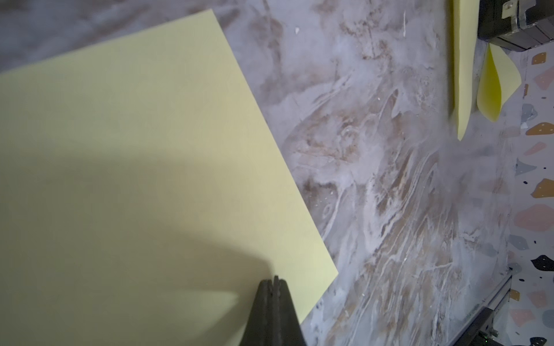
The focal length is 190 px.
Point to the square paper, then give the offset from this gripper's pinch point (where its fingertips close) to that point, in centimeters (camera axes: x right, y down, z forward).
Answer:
(134, 165), offset (-4.8, -5.4, -2.9)

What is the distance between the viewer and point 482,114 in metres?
0.26

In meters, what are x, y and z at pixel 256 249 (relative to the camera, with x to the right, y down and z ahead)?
(-0.008, 0.032, 0.093)

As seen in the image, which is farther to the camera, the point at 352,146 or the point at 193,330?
the point at 352,146

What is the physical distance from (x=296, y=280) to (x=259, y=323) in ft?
0.15

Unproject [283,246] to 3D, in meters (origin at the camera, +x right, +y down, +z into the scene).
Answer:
(0.005, 0.034, 0.101)

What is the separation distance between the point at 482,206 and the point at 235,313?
389 mm

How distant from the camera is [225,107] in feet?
0.27

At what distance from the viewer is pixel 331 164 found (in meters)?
0.12

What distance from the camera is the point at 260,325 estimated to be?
0.07 m

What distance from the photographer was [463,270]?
0.864 feet

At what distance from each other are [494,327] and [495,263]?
10.2 cm

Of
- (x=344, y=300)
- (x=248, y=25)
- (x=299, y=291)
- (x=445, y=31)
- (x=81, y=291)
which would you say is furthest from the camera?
(x=445, y=31)

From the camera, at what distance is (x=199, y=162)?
3.03 inches

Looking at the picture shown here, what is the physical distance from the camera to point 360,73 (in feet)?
0.41

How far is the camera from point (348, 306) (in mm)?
134

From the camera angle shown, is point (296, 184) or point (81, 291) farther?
point (296, 184)

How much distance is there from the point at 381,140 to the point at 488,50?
0.870 feet
